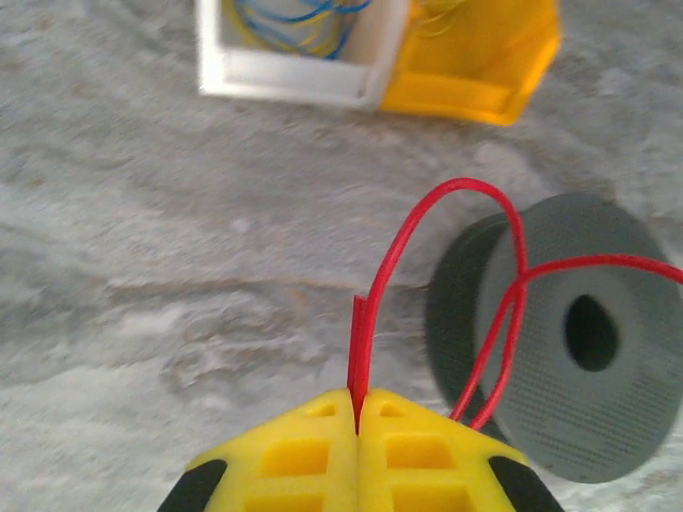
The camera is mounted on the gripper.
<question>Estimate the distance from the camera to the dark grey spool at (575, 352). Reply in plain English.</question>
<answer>Its depth is about 0.310 metres.</answer>
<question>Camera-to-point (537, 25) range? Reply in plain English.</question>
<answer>0.305 metres, roughly.</answer>
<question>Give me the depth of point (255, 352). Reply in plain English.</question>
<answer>The camera is 0.278 metres from point (255, 352).</answer>
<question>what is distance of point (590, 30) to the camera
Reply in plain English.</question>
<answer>Point (590, 30) sits about 0.425 metres away.</answer>
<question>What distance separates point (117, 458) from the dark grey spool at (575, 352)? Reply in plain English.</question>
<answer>It comes to 0.317 metres.</answer>
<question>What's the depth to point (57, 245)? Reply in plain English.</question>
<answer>That's 0.247 metres.</answer>
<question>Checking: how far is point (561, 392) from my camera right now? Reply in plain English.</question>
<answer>0.276 metres or so.</answer>
